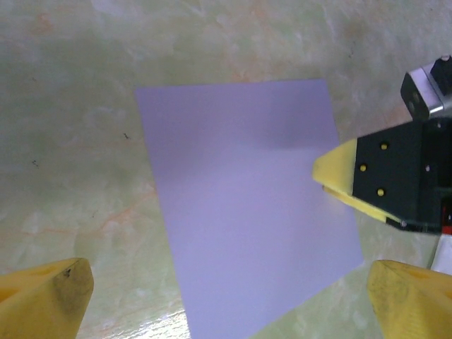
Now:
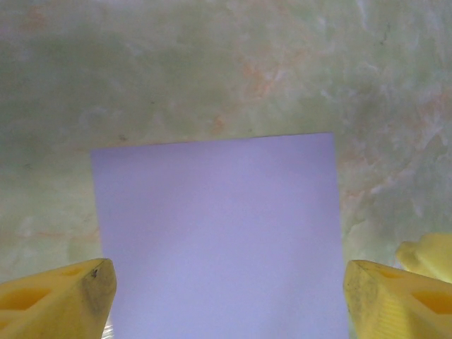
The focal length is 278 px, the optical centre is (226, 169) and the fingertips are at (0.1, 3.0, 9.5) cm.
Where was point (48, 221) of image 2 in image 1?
[55, 217]
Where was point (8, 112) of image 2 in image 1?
[17, 110]
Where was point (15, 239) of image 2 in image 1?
[22, 235]
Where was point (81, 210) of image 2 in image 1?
[88, 206]
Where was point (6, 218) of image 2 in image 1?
[12, 215]
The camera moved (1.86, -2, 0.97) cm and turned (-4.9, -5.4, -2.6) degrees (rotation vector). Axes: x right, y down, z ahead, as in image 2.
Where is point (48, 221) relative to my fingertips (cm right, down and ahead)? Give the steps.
In image 1: (55, 217)
Lens distortion: small
With the camera's turn undone = (55, 217) rotated by (4.9, 5.4, 2.6) degrees = (89, 184)
Parallax in x = 89 - 48 = 41 px
Pixels from centre = 89 - 226 = -137 px
Depth = (focal length × move right - pixels from centre × move ahead) / parallax = (278 × 1.86 - (-137) × 0.97) / 41 = (517.08 - (-132.89)) / 41 = 649.97 / 41 = 15.9 cm
Right of the camera = (x - centre x) × depth / focal length = (48 - 226) × 15.9 / 278 = -10.2 cm
Down from the camera = (y - centre y) × depth / focal length = (221 - 169) × 15.9 / 278 = 3.0 cm
Offset = (right, down, depth) - fingertips = (-10.2, 3.0, 15.9) - (0.1, 3.0, 9.5) = (-10.3, 0.0, 6.4) cm
Between the fingers? no
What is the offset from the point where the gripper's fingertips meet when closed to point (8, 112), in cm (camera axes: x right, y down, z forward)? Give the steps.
In image 1: (17, 110)
Lens distortion: small
With the camera's turn undone = (17, 110) rotated by (4.9, 5.4, 2.6) degrees = (55, 81)
Parallax in x = 55 - 8 = 47 px
Pixels from centre = 55 - 226 = -171 px
Depth = (focal length × move right - pixels from centre × move ahead) / parallax = (278 × 1.86 - (-171) × 0.97) / 47 = (517.08 - (-165.87)) / 47 = 682.95 / 47 = 14.5 cm
Right of the camera = (x - centre x) × depth / focal length = (8 - 226) × 14.5 / 278 = -11.4 cm
Down from the camera = (y - centre y) × depth / focal length = (112 - 169) × 14.5 / 278 = -3.0 cm
Offset = (right, down, depth) - fingertips = (-11.4, -3.0, 14.5) - (0.1, 3.0, 9.5) = (-11.5, -6.0, 5.0) cm
Between the fingers? no
